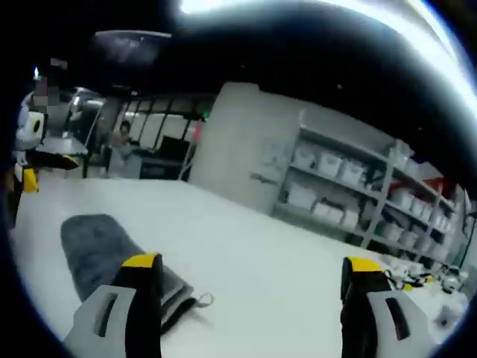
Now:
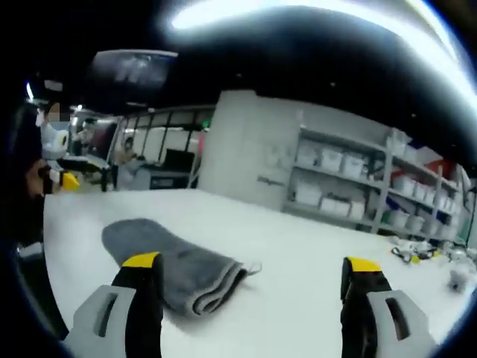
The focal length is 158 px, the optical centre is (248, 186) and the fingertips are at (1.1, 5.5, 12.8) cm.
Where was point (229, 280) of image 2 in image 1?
[172, 308]
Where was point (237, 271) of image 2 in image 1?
[182, 300]
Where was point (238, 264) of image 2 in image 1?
[187, 289]
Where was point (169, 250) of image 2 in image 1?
[121, 255]
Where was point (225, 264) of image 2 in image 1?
[173, 286]
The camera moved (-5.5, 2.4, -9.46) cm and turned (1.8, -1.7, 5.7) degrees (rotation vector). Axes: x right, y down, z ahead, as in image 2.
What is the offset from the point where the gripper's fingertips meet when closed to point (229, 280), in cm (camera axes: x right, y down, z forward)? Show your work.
In image 1: (172, 308)
Lens distortion: too large to triangulate
Depth ~ 24.0 cm
Right of the camera ~ -3.2 cm
Down from the camera ~ 16.4 cm
Offset = (right, down, depth) - fingertips = (-3.2, 16.4, 24.0) - (1.1, 5.5, 12.8) = (-4.3, 10.9, 11.2) cm
If I closed now, would that point be between the fingertips? no
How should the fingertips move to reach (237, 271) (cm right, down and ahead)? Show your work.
In image 1: (182, 300)
Lens distortion: too large to triangulate
Depth ~ 26.6 cm
Right of the camera ~ -2.0 cm
Down from the camera ~ 16.1 cm
Offset = (right, down, depth) - fingertips = (-2.0, 16.1, 26.6) - (1.1, 5.5, 12.8) = (-3.1, 10.6, 13.8) cm
If I closed now, would that point be between the fingertips? no
